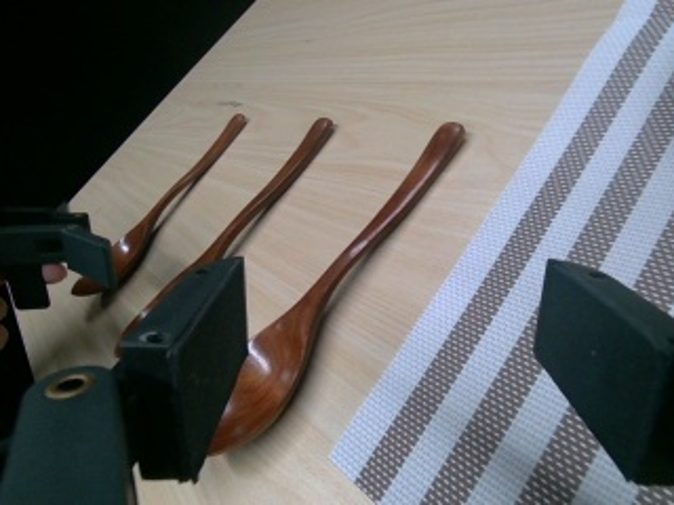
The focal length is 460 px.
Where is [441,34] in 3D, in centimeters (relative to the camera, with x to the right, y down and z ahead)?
(6.6, -13.7, 28.6)

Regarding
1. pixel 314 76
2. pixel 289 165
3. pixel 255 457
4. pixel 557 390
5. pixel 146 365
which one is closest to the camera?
pixel 146 365

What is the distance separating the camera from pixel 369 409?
162 millimetres

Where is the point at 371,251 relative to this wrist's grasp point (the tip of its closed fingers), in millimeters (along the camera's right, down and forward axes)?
(5, -7, 96)

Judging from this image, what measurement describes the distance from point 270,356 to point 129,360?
0.408 ft

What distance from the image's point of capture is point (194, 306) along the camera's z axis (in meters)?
0.079

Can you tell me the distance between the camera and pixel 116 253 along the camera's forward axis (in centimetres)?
33.3

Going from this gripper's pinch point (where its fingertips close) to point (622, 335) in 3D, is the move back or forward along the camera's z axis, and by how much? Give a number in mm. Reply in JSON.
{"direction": "back", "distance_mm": 41}

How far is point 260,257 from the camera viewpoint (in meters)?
0.254

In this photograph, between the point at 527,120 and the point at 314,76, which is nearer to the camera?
the point at 527,120

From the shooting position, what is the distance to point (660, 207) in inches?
5.71

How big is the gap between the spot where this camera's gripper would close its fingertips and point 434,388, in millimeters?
60

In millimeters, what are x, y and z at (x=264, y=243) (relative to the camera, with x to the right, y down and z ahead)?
(-41, -5, 260)

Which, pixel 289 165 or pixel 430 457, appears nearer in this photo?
pixel 430 457

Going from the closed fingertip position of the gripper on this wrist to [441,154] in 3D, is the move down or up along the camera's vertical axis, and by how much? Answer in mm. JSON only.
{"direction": "up", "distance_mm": 52}

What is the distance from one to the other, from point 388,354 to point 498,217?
0.069m

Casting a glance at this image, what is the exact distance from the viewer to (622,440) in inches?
2.80

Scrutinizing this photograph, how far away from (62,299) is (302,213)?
0.800 ft

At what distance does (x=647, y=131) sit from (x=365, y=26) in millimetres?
253

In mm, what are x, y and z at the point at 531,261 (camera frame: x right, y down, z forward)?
(69, 3, 160)

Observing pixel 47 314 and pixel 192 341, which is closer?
pixel 192 341

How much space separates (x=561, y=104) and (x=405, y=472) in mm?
162

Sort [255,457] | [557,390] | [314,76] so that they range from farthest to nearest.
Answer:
[314,76] > [255,457] > [557,390]

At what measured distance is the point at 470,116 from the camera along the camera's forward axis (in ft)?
0.735

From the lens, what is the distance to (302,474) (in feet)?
0.532

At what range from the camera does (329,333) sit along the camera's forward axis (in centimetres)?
19.4

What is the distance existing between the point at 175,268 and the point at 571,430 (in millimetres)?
246
